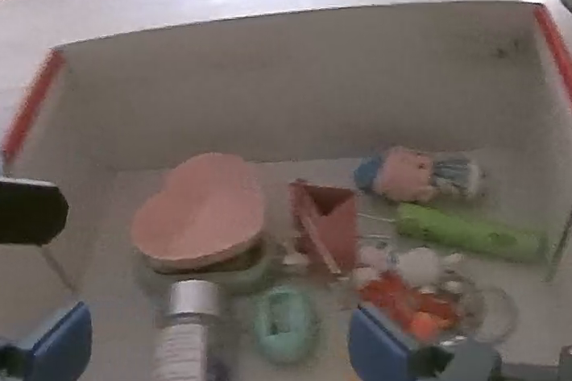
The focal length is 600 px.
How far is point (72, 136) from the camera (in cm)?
34.0
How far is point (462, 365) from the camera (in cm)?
8.3
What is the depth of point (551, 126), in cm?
25.6
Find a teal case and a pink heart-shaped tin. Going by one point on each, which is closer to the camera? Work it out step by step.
Teal case: at (284, 323), depth ≈ 27.5 cm
Pink heart-shaped tin: at (200, 217), depth ≈ 30.5 cm
Depths: 27.5 < 30.5
Closer: teal case
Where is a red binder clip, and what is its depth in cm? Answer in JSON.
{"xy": [329, 225], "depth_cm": 27.8}
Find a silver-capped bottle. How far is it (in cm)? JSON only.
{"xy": [185, 341], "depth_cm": 25.5}
